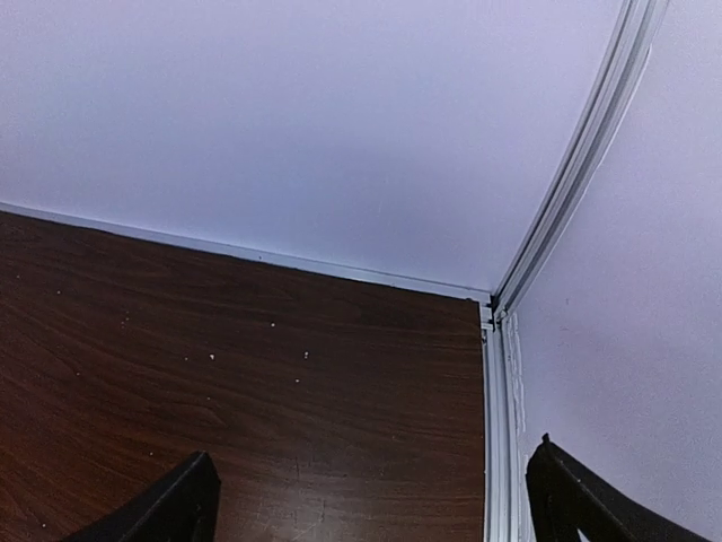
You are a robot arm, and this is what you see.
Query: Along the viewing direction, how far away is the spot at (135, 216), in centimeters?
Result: Depth: 54.2cm.
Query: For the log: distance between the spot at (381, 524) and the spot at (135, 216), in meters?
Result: My estimate is 0.561m.
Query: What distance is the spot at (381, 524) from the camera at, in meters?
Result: I'd estimate 0.316m.
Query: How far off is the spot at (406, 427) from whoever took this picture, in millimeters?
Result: Around 391mm.
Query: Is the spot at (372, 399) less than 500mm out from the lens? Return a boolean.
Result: true
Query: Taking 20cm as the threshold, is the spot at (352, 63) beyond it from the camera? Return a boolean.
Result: true
